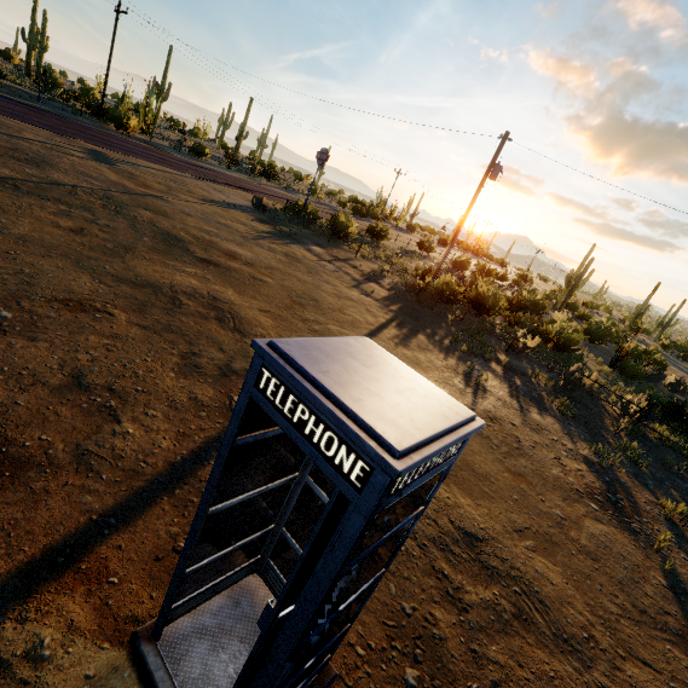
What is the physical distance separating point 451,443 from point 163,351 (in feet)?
19.1

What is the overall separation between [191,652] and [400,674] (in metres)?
1.90

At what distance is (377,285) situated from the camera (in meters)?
18.1

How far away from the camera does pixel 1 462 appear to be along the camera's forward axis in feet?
12.5

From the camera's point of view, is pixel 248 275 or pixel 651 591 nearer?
pixel 651 591

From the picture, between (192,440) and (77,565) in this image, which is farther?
(192,440)

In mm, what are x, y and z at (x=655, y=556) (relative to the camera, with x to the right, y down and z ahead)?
(5697, 3877, 7103)

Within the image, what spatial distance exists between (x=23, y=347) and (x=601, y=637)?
8390mm

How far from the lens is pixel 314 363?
203cm

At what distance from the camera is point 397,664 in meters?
3.62

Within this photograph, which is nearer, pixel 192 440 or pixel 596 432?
pixel 192 440

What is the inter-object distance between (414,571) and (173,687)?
278 cm

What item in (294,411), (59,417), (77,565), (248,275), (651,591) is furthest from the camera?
(248,275)

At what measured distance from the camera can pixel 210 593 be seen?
3236 millimetres

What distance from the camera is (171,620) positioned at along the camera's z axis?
3004mm

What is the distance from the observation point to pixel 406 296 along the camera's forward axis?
18571mm

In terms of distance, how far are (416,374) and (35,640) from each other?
323cm

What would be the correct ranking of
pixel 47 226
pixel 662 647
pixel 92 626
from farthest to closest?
pixel 47 226 → pixel 662 647 → pixel 92 626

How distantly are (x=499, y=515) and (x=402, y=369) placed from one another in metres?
5.11

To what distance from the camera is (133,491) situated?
13.4 feet

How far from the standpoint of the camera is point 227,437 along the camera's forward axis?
2.26m

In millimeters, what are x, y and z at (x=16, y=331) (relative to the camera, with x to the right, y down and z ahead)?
(-4686, -177, 5548)

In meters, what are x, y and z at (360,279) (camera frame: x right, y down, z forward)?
(0.79, -2.94, 17.64)
